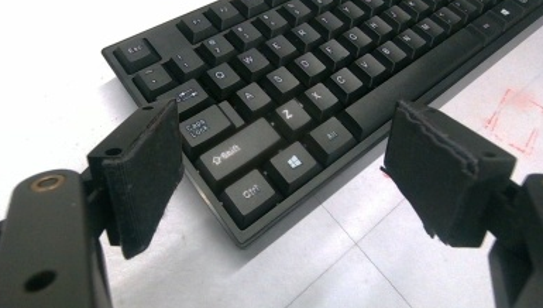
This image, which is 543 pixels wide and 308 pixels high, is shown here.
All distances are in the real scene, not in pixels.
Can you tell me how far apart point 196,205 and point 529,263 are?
11.6cm

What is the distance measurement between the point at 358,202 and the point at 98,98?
14.9 cm

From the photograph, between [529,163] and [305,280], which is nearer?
[305,280]

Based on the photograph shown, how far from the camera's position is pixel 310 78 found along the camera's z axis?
0.159 metres

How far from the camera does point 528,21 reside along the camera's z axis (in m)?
0.209

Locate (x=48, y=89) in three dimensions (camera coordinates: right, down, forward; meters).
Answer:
(-0.123, -0.035, 0.163)

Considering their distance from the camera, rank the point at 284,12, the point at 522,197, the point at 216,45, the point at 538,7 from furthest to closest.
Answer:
the point at 538,7
the point at 284,12
the point at 216,45
the point at 522,197

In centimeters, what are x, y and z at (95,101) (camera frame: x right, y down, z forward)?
(-9.6, -2.9, 16.4)

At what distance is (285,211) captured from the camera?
5.12 inches

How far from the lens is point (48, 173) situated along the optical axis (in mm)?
72

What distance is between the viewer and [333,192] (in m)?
0.150

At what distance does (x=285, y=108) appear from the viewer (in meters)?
0.149

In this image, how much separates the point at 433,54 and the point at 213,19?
0.427ft

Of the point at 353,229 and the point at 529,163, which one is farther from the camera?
the point at 529,163

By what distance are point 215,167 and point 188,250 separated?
3.8 cm

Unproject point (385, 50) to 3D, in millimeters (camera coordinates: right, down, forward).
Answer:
(65, -59, 174)

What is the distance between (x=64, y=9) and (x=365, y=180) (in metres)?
0.215

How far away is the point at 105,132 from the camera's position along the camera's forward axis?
15.6 cm

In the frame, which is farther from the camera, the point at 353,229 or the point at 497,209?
the point at 353,229

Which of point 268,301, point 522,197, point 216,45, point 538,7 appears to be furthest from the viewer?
point 538,7

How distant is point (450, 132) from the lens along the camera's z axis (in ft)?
0.274

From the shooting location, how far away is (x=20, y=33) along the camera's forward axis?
0.589ft

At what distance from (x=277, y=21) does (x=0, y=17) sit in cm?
17.2
